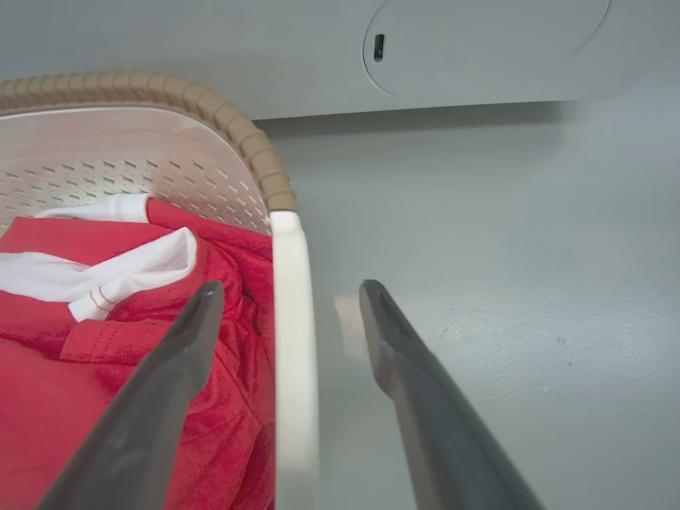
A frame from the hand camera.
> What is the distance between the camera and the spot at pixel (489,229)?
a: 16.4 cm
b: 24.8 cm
b
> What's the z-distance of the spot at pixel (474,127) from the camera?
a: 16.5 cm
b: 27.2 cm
b
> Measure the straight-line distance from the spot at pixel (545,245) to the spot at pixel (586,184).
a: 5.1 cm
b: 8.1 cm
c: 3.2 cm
a
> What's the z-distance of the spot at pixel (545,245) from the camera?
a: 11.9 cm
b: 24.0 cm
b
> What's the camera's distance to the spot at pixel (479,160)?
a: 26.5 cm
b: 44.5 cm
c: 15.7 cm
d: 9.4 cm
a
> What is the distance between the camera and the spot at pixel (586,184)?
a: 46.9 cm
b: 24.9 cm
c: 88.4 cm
b
